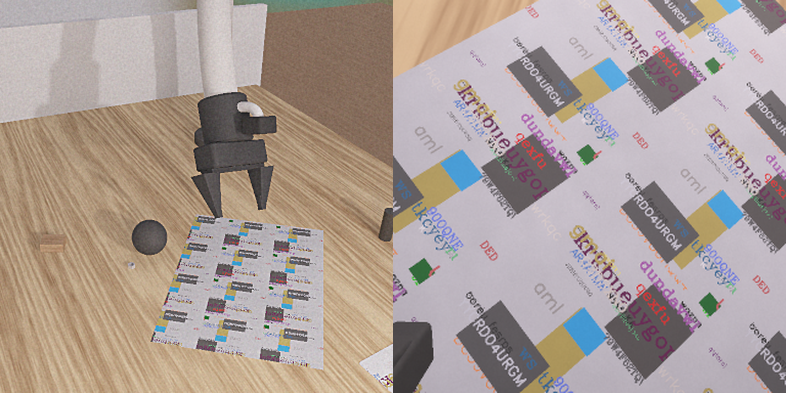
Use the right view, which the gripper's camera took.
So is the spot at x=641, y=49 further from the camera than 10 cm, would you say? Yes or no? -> Yes.
